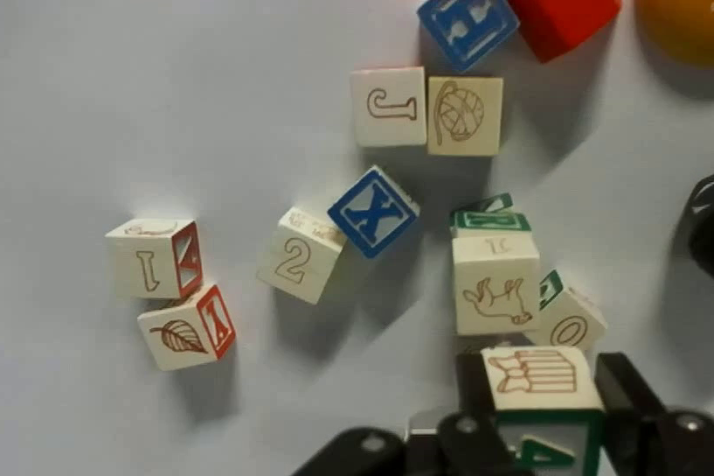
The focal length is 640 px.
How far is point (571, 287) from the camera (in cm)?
30.4
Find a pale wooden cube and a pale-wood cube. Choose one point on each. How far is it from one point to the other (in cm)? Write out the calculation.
Pale wooden cube: pixel (305, 246), depth ≈ 28.3 cm
Pale-wood cube: pixel (464, 97), depth ≈ 25.7 cm
Gap in the image plane ≈ 8.9 cm
Depth gap = 28.3 − 25.7 = 2.6 cm
Distance = √(gap in the image plane² + depth gap²) = √(8.9² + 2.6²) = 9.3 cm
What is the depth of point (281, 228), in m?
0.28
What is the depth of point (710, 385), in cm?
34.1
